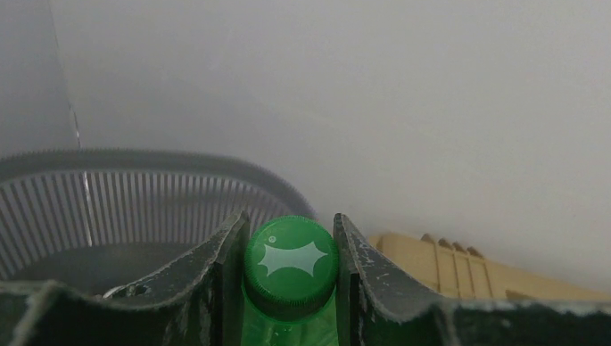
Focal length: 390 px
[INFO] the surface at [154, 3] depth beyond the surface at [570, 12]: 0.05 metres.
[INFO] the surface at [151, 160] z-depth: 0.30 metres.
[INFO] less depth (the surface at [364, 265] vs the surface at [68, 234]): The surface at [364, 265].
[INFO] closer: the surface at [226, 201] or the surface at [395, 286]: The surface at [395, 286].
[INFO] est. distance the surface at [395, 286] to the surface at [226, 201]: 0.26 metres.
